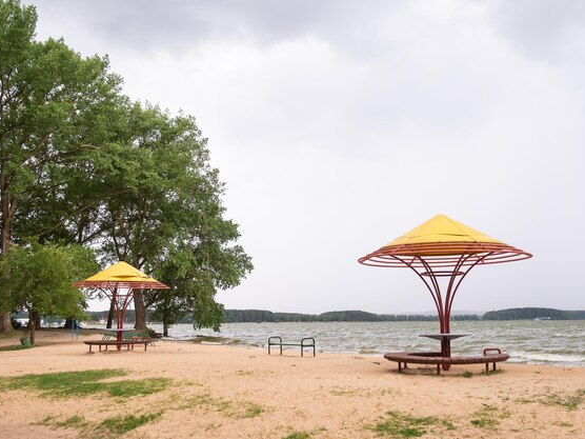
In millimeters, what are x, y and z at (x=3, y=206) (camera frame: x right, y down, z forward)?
(-17543, -767, 34159)

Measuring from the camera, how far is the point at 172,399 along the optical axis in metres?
9.55

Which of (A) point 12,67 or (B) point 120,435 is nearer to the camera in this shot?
(B) point 120,435

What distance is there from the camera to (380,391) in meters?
9.78

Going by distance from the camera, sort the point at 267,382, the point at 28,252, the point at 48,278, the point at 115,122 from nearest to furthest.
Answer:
1. the point at 267,382
2. the point at 48,278
3. the point at 28,252
4. the point at 115,122

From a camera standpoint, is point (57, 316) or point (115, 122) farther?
point (115, 122)

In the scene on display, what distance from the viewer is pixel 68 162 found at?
36245 millimetres

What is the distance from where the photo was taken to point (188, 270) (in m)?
36.8

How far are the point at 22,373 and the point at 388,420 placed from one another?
10.7 meters

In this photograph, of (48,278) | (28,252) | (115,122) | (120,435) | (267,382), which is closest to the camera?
(120,435)

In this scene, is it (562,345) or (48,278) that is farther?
(562,345)

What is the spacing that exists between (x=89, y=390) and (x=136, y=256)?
27487mm

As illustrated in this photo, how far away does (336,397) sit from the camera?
30.1 ft

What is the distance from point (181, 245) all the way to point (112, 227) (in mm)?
8145

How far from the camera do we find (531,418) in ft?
23.9

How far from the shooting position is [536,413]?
7.58 meters

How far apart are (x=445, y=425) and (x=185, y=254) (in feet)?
97.5

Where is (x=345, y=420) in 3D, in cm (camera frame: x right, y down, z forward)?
(73, 275, 758)

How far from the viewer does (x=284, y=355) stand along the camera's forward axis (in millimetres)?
21325

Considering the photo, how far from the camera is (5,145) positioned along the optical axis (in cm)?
3267

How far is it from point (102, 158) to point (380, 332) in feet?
163

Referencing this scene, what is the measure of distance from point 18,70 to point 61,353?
18270 mm

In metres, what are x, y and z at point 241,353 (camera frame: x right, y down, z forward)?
(-2.05, 5.37, 22.38)
